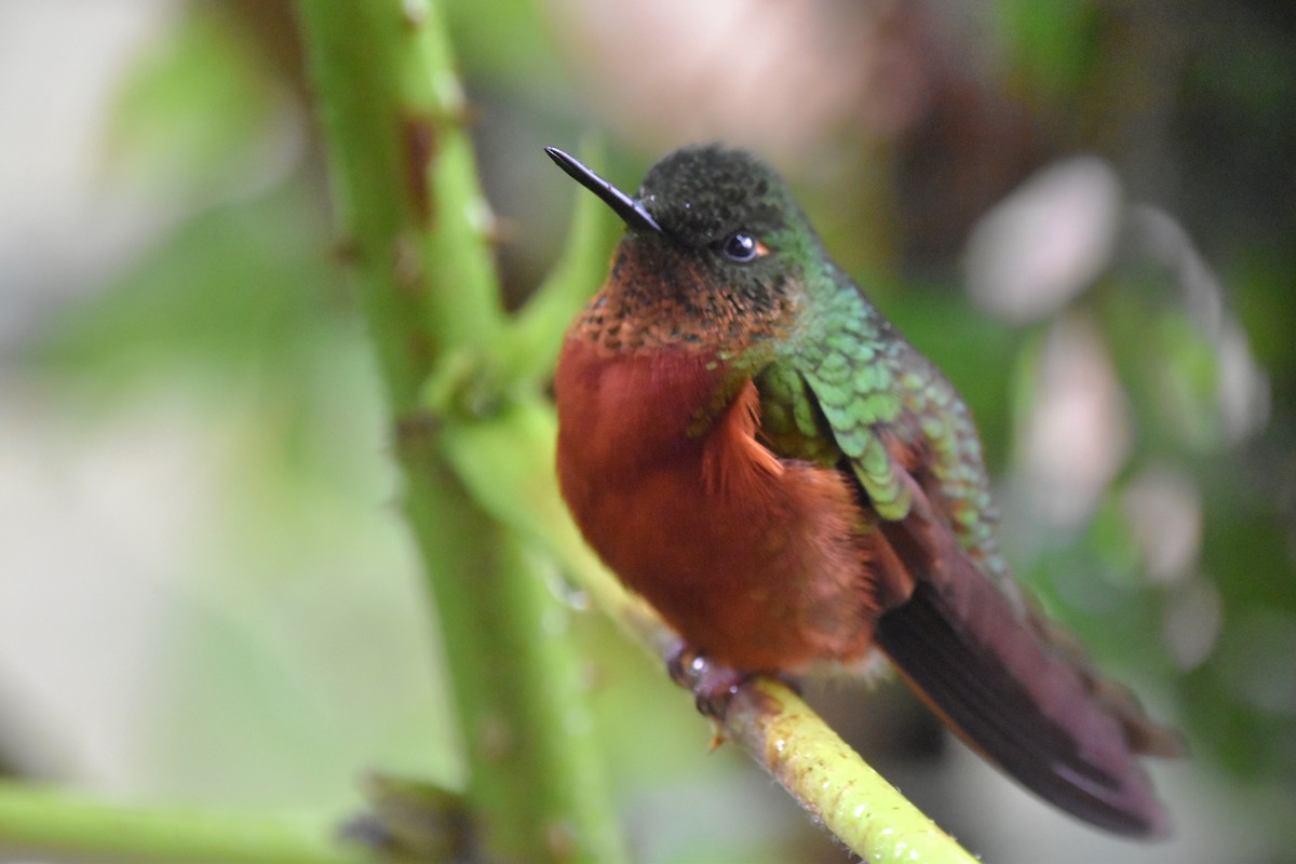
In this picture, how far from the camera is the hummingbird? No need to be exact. Roughly 20 cm from the viewpoint.
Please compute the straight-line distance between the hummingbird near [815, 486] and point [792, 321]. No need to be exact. Around 2 cm, point to point.
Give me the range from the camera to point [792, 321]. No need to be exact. It's about 21 cm away.
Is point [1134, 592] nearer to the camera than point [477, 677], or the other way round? The nearer one is point [477, 677].
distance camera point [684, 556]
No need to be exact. Point [684, 556] sits about 21 cm away.
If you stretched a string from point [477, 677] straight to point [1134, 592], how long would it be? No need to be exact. It's about 12 cm.
